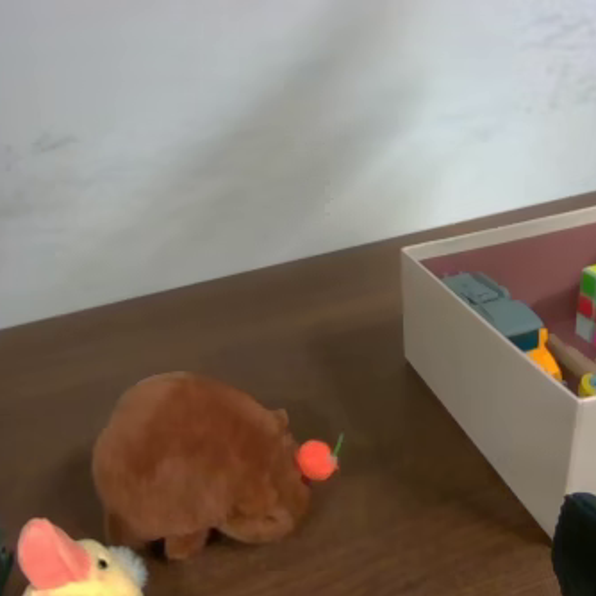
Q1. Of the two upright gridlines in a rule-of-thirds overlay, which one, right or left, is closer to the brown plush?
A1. left

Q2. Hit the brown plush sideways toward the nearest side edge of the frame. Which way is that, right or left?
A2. left

